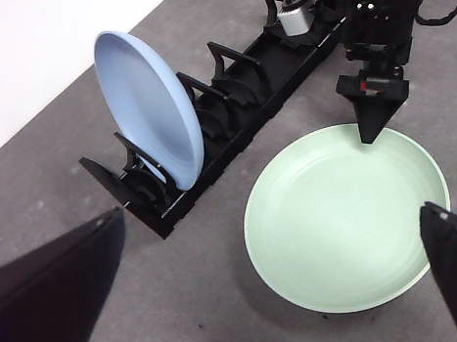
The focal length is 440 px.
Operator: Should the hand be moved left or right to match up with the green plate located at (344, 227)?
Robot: Right
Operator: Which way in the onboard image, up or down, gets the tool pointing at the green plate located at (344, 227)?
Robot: Down
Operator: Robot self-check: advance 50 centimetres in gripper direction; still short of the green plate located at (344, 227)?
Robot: No
